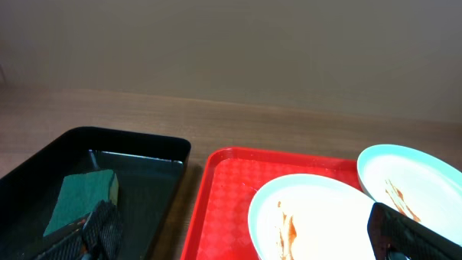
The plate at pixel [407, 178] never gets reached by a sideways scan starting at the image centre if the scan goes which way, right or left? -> Left
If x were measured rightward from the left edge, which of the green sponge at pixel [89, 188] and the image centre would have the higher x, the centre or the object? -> The centre
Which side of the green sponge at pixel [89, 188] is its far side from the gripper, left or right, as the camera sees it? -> Left
